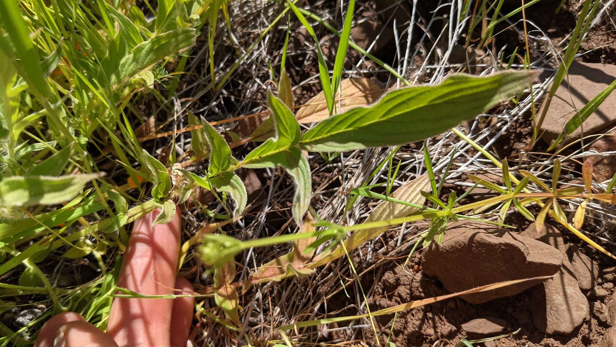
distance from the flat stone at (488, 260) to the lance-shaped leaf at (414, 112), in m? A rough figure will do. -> About 0.10 metres apart.
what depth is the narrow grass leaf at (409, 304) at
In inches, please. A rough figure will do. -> Around 10 inches.
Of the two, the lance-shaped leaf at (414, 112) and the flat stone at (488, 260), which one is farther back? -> It's the flat stone.
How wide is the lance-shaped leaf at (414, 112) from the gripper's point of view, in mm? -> Somewhere near 17 millimetres.
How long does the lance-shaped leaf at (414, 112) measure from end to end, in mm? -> Around 79 millimetres, longest side.
